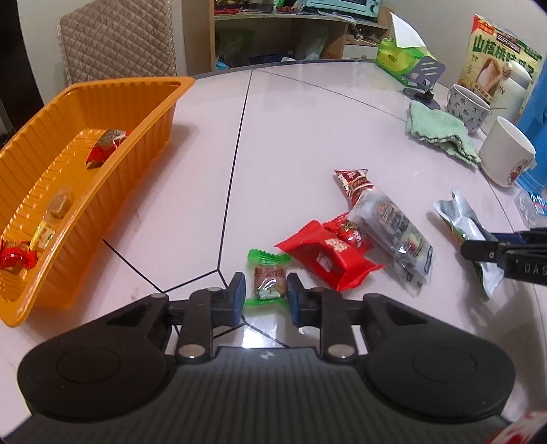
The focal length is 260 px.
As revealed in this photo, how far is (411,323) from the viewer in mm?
71

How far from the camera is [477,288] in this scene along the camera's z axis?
0.173 m

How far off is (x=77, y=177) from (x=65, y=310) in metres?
0.154

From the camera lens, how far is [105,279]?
6.54 inches

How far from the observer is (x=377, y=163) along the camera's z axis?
0.873ft

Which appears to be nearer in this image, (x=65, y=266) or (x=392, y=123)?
(x=65, y=266)

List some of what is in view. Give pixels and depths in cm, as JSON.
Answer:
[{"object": "green-wrapped candy", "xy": [268, 278], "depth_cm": 15.3}, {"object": "orange tray", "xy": [156, 118], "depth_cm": 18.5}]

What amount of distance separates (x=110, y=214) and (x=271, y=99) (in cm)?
26.3

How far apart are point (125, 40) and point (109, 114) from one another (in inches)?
27.04

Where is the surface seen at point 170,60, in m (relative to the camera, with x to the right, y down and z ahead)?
(-0.361, -0.581, 0.777)

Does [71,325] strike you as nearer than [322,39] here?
Yes

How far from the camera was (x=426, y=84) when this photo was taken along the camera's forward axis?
369mm

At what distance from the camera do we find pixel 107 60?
65.5 centimetres

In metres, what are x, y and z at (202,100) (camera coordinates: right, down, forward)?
(-0.092, -0.166, 0.333)

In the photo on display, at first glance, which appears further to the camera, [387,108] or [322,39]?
[322,39]

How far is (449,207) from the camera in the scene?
19.9cm

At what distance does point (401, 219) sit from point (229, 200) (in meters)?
0.145

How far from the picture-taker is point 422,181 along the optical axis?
0.254 m
